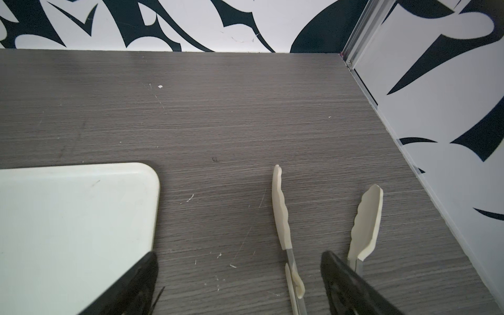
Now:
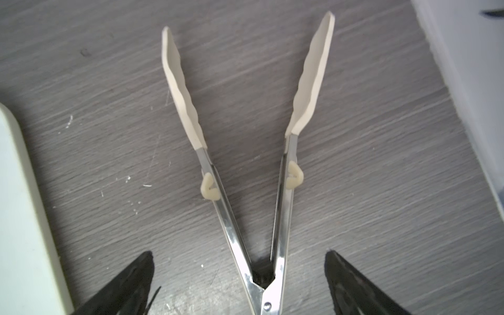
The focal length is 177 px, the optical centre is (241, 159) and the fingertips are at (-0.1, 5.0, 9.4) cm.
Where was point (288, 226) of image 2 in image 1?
out of view
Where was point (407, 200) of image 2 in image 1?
out of view
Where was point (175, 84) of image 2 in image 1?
[281, 200]
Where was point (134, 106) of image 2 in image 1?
[237, 201]
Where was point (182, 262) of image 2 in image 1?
out of view
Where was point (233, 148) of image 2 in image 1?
[304, 255]
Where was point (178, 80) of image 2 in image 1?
[282, 198]
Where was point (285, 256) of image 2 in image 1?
out of view
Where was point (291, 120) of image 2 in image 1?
[351, 247]
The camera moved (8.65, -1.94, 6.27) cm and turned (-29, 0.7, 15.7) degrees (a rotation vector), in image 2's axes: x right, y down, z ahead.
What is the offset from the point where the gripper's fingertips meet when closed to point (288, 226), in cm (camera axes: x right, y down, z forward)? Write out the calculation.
Same point in image 1: out of view, so can't triangulate
Depth by eye: about 14.7 cm
Right of the camera: about 3.9 cm
Down from the camera: about 5.3 cm
From the fingertips = (right, down, depth) - fingertips = (3.9, 5.3, 14.7) - (-0.1, 5.0, 9.4) = (4.0, 0.3, 5.3) cm
If I closed now, would that point be between the fingertips? no
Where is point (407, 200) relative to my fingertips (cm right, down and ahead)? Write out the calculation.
Same point in image 1: out of view, so can't triangulate
Depth by eye: about 15.3 cm
Right of the camera: about 14.4 cm
Down from the camera: about 3.4 cm
From the fingertips = (right, down, depth) - fingertips = (14.4, 3.4, 15.3) - (-0.1, 5.0, 9.4) = (14.5, -1.6, 5.9) cm
If I closed now, would that point be between the fingertips? no
